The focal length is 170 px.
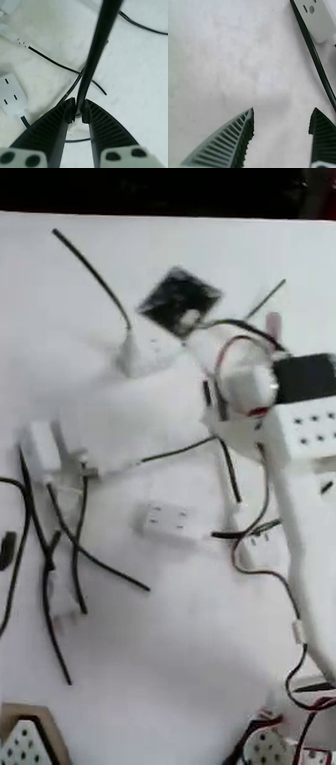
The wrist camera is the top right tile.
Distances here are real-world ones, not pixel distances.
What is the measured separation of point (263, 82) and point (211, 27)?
63 mm

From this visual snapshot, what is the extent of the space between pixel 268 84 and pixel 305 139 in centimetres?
5.2

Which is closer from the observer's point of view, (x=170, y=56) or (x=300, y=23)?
(x=300, y=23)

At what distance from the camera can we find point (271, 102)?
142mm

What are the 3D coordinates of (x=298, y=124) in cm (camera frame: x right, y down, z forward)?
(3.8, 3.2, 13.9)

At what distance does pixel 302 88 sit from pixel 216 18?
91 millimetres

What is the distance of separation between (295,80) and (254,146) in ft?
0.210

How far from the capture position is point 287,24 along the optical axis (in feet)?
0.451

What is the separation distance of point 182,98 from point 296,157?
0.107 metres

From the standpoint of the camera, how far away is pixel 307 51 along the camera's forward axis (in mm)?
136

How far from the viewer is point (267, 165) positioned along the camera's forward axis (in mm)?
144

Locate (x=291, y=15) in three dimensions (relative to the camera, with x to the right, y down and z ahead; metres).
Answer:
(0.031, -0.055, 0.137)

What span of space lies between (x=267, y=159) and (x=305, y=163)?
0.031 meters

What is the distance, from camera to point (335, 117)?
135mm

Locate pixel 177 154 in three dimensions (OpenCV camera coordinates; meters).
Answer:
(-0.064, 0.061, 0.156)

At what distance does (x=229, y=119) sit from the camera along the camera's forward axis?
14.7 centimetres

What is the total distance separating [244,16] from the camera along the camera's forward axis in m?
0.143

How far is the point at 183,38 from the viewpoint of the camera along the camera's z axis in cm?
15.1

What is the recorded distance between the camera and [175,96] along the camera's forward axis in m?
0.154
